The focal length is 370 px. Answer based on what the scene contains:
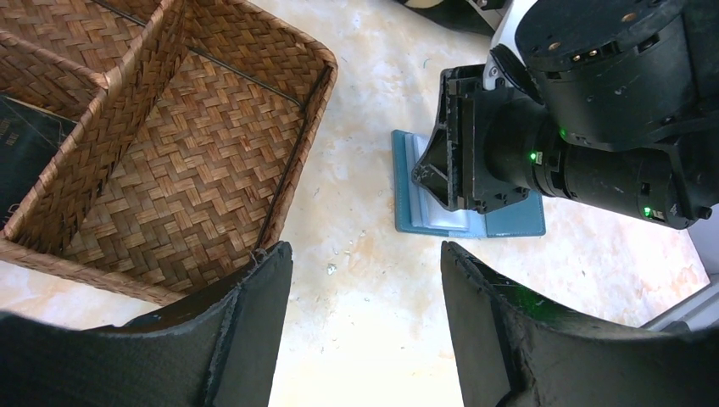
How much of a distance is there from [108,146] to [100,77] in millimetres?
46

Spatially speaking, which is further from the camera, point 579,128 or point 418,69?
point 418,69

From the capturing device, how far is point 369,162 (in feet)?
1.117

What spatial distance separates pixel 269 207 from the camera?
0.936 feet

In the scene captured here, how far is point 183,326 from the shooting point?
0.067 metres

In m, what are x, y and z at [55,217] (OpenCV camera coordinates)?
(-0.163, 0.007, 0.191)

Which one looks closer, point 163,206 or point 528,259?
point 163,206

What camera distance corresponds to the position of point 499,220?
0.370m

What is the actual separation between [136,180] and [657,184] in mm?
298

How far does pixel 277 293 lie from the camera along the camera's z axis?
126 mm

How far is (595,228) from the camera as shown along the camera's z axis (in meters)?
0.464

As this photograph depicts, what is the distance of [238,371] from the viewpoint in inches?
3.55

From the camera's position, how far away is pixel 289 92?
31.4cm

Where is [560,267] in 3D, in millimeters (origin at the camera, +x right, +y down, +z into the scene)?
(221, 73, 414)

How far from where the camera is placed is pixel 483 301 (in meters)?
0.095

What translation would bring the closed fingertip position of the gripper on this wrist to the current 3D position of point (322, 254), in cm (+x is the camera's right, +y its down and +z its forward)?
(-3.5, 2.2, 14.6)

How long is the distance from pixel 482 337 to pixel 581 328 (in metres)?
0.034

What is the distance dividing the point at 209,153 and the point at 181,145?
0.065 feet

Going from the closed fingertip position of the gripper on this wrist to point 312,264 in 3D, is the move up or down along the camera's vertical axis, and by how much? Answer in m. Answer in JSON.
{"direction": "down", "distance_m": 0.028}

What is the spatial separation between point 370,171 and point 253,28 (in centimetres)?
15.0

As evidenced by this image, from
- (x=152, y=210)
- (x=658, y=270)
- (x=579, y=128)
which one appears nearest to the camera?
(x=579, y=128)

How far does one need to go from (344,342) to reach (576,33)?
24.7cm

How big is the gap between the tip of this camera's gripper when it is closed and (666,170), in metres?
0.129

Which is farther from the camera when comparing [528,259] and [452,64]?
[452,64]

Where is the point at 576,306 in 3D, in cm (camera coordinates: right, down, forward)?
(23.8, 11.6, 40.8)

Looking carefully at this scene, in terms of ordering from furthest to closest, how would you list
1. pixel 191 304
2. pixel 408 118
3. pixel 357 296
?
pixel 408 118 > pixel 357 296 > pixel 191 304

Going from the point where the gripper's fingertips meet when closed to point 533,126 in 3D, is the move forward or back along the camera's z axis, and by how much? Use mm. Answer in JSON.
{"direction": "forward", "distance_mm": 58}
